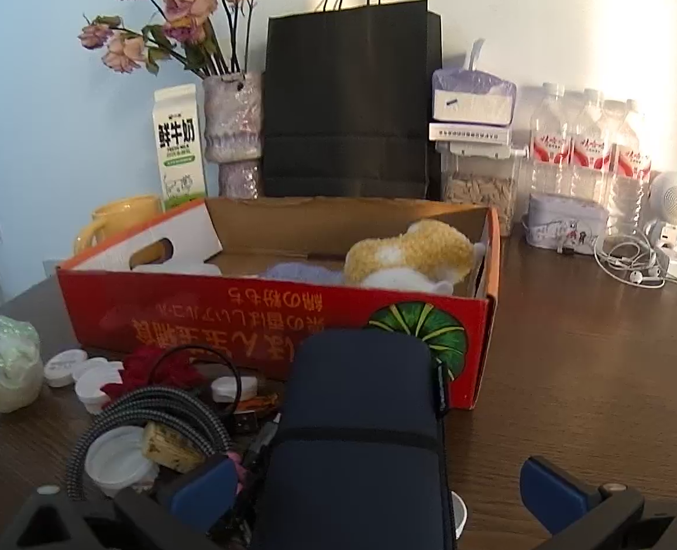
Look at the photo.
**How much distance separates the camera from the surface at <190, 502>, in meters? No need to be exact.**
0.09 meters

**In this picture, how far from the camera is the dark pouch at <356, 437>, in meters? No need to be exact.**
0.16 meters

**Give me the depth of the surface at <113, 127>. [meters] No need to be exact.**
0.91 meters

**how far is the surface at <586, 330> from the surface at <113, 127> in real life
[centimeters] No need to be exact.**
103 centimeters

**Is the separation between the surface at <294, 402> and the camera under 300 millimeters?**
yes

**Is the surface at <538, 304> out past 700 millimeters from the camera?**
no

